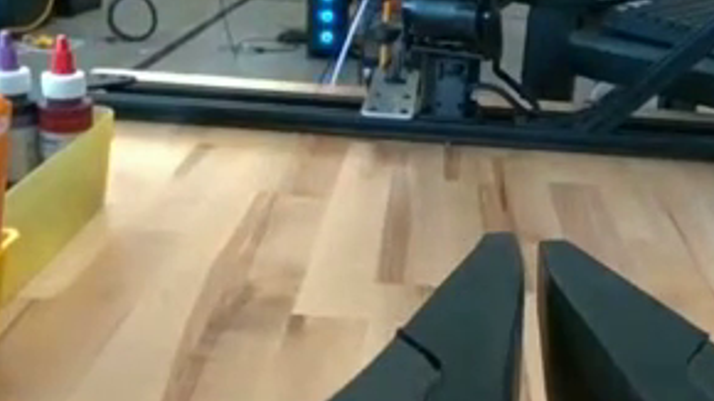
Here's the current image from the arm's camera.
Estimate depth: the spot at pixel column 200, row 153.
About 21.1 inches from the camera.
Quick one: depth of the spot at pixel column 464, row 190?
The camera is 19.9 inches from the spot at pixel column 464, row 190.
Which is farther out, the spot at pixel column 619, row 308 or the spot at pixel column 412, row 198?
Farther: the spot at pixel column 412, row 198
Which is closest to the camera between the spot at pixel column 235, row 43 and the spot at pixel column 18, row 318?
The spot at pixel column 18, row 318 is in front.
